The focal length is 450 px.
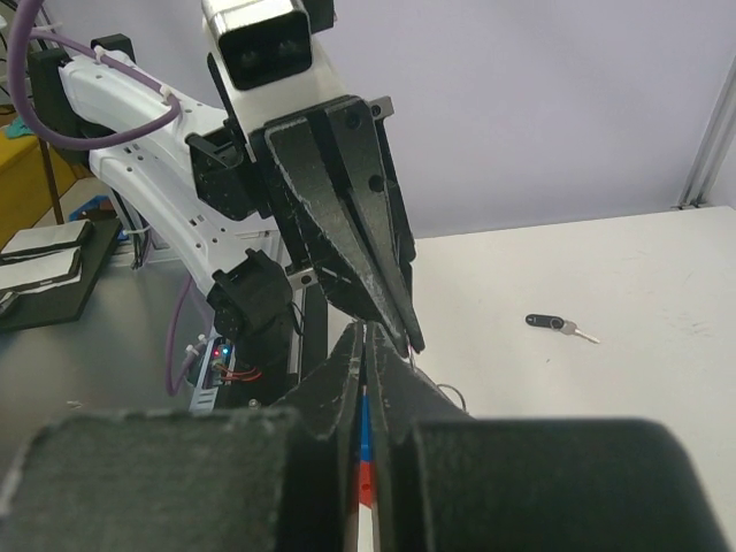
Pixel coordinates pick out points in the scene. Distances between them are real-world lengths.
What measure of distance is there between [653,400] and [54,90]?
0.683 metres

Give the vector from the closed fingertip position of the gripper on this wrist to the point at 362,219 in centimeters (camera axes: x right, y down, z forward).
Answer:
(-0.2, -4.7, 6.2)

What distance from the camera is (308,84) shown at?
0.220m

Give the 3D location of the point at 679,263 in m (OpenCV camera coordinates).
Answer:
(0.461, -0.027, 0.662)

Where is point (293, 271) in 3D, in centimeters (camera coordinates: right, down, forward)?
(-4.4, -0.6, 26.3)

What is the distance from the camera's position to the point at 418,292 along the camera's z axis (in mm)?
664

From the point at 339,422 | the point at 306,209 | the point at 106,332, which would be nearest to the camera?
the point at 339,422

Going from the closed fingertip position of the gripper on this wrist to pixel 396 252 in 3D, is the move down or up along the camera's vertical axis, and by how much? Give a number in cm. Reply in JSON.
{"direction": "up", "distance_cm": 3.2}

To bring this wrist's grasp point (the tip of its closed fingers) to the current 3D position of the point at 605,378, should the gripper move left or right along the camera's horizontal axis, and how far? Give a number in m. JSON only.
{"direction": "right", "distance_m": 0.275}

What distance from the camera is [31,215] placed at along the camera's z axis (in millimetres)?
2248

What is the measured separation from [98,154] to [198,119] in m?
0.163

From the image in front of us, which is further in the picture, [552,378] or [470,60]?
[470,60]

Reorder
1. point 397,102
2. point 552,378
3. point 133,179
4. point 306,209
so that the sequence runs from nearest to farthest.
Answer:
point 306,209 → point 133,179 → point 552,378 → point 397,102

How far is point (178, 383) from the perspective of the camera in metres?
0.564

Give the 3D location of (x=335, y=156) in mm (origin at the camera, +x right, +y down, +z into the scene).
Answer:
(-16, -60, 216)

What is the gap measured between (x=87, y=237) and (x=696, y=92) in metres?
1.077

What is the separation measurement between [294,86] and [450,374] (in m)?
0.406

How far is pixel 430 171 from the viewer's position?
31.02 inches

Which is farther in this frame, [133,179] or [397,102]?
[397,102]

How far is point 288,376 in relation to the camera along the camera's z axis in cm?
55.1

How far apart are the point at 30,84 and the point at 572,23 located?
0.686m

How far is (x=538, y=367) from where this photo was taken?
0.538m

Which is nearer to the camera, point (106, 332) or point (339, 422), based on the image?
point (339, 422)

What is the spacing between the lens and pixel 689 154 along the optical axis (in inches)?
31.21

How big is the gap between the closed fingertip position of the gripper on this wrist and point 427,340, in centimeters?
44.9

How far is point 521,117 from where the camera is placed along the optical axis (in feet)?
2.416

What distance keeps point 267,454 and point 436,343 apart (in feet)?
1.853
